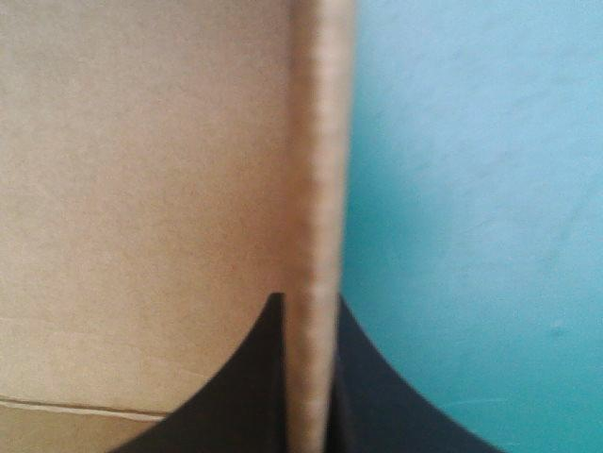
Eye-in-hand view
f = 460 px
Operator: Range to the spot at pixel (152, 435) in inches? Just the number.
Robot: 2.4
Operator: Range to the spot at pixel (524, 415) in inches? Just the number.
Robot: 7.9
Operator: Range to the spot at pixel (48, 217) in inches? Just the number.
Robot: 6.9
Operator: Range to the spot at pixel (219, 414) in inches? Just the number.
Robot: 2.7
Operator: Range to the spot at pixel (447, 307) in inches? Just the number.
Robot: 7.6
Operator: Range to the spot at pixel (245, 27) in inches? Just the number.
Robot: 6.1
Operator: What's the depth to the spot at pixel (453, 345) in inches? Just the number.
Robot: 7.7
